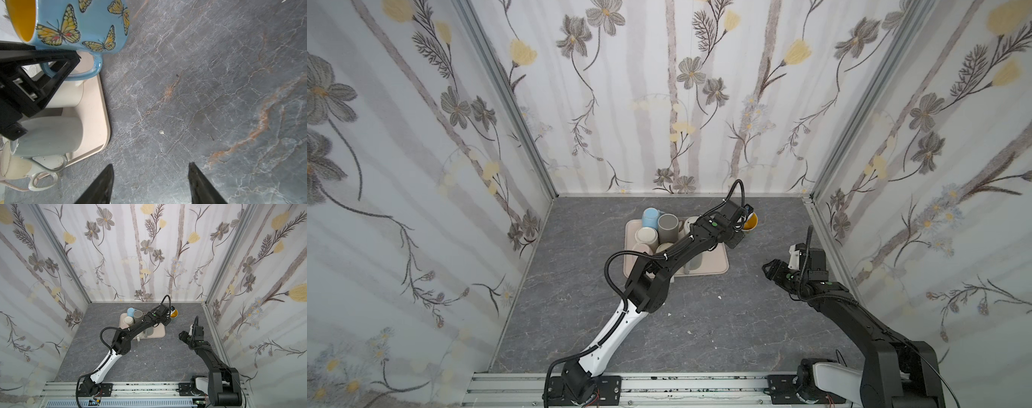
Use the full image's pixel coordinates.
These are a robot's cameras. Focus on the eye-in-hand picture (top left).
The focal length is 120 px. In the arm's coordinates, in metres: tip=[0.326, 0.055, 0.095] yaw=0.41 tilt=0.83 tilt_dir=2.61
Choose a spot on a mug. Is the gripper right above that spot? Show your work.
Mug: pixel (87, 24)
Going straight down, the gripper lands at: (183, 151)
Error right in the image ≈ -0.060 m
Error up in the image ≈ 0.131 m
Image right, in the arm's axes = (cos(yaw), sin(yaw)) = (cos(0.41), sin(0.41)) = (0.917, 0.399)
Image up, in the arm's axes = (-sin(yaw), cos(yaw)) = (-0.399, 0.917)
Move = error right · image right + error up · image up = -0.060 · (0.917, 0.399) + 0.131 · (-0.399, 0.917) = (-0.107, 0.096) m
New position = tip + move = (0.326, 0.055) + (-0.107, 0.096) = (0.219, 0.151) m
Length of the move = √((-0.107)² + 0.096²) = 0.144 m
Lined up (within 0.02 m)? 0.144 ≥ 0.02, so no
